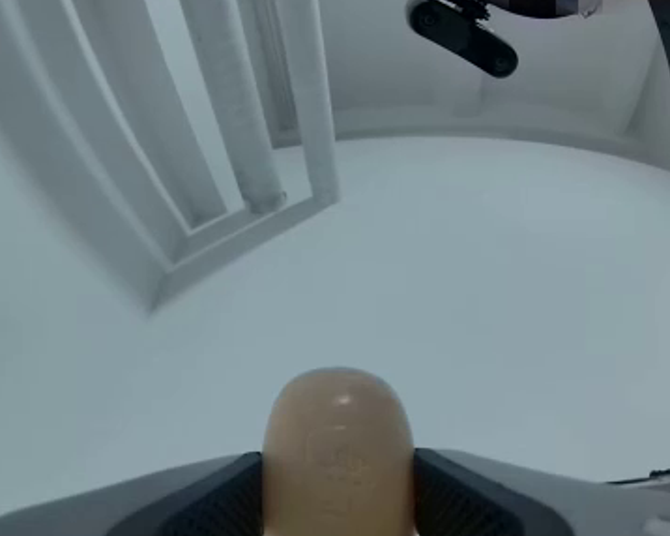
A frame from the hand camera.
true distance the soap at (341,488) to the spot at pixel (457,233)	80.9 centimetres
nearer the camera, the soap at (341,488) or the spot at pixel (328,173)	the soap at (341,488)
measured distance the spot at pixel (186,360) to the spot at pixel (328,173)	66.4 centimetres
the spot at pixel (485,96) z distance from camera	167.5 centimetres
camera depth of the spot at pixel (560,214)	79.8 centimetres
